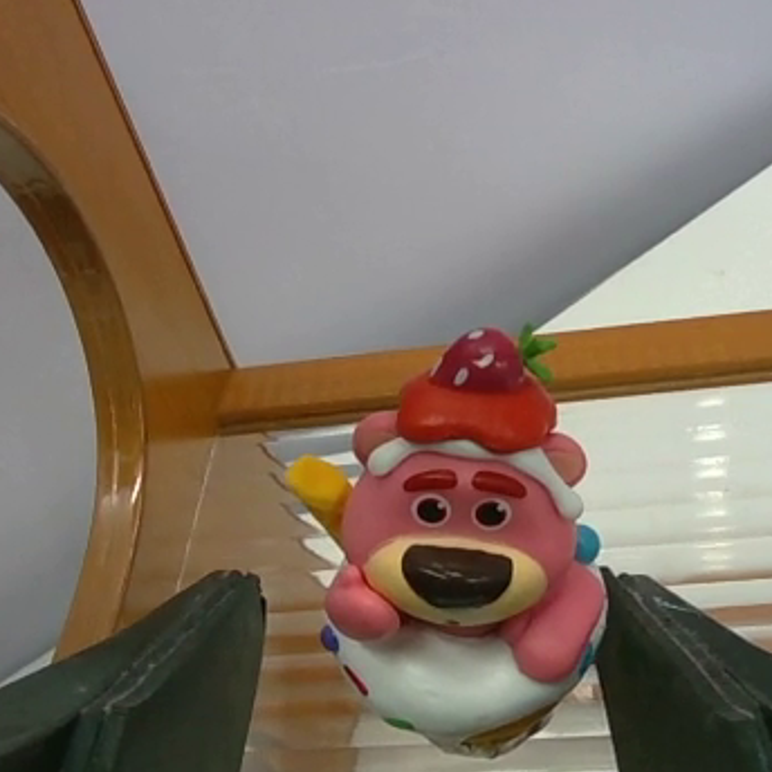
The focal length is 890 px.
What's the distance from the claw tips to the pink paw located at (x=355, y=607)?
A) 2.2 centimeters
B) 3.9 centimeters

B

